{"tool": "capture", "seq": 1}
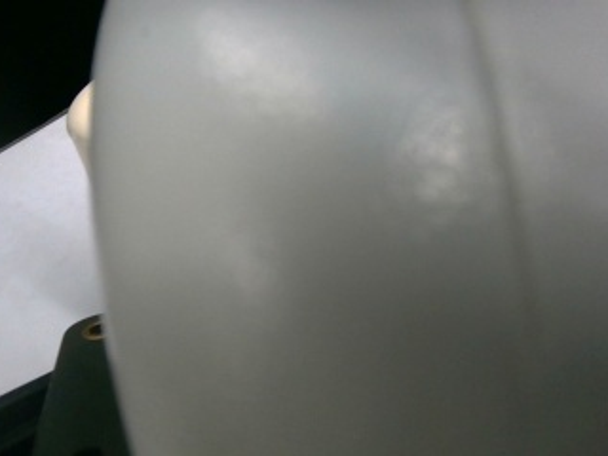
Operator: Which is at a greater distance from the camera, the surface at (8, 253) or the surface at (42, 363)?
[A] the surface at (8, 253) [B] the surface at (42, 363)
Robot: [A]
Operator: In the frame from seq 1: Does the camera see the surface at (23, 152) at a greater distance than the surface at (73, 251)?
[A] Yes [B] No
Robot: [A]
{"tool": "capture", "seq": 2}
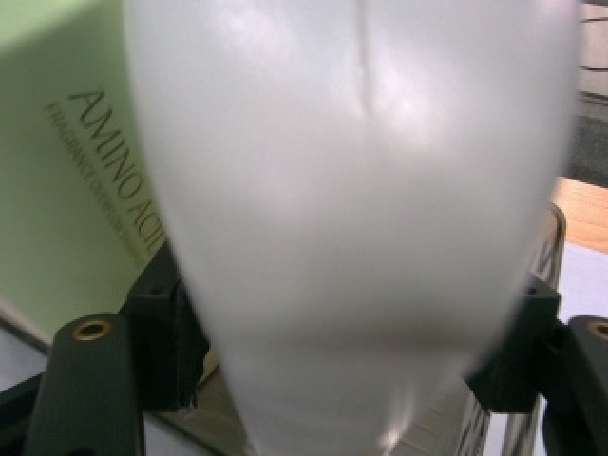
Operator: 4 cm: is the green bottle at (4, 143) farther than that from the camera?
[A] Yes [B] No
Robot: [A]
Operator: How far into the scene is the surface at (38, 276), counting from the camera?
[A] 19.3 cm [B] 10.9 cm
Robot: [B]
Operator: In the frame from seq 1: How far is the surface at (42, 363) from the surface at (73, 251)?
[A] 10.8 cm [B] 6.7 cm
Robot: [A]
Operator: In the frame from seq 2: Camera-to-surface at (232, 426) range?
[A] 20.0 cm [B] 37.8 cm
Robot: [A]
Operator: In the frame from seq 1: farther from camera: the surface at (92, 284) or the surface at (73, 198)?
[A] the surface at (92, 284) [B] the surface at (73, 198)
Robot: [B]
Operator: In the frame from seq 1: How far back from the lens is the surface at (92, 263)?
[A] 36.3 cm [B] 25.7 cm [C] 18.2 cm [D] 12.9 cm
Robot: [A]
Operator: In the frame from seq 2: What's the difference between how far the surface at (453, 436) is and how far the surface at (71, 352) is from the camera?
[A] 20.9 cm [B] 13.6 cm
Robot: [B]
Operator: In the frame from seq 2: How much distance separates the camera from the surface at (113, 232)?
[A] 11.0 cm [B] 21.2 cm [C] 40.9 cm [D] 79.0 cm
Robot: [A]
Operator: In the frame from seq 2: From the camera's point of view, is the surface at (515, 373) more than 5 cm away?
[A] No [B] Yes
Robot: [B]
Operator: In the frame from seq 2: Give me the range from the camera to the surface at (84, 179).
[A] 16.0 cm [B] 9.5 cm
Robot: [B]
